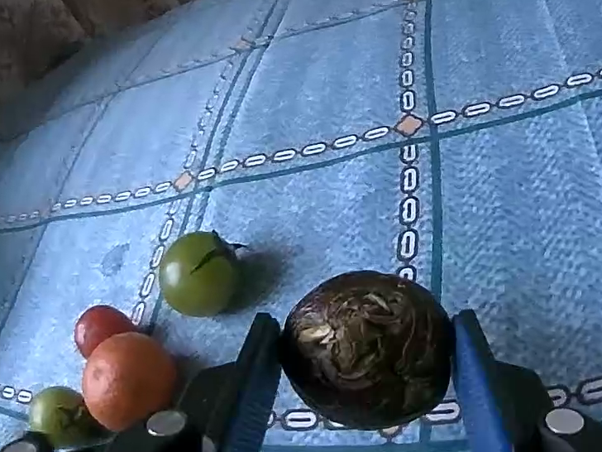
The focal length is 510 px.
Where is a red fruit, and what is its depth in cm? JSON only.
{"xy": [101, 323], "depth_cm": 18.6}
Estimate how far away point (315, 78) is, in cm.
28.2
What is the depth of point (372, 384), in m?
0.105
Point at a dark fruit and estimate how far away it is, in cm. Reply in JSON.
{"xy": [367, 345], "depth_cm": 10.6}
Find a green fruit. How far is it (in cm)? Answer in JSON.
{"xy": [197, 271], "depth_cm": 18.4}
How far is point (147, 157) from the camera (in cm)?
29.4
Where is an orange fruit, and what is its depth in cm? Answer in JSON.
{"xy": [128, 379], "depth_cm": 15.6}
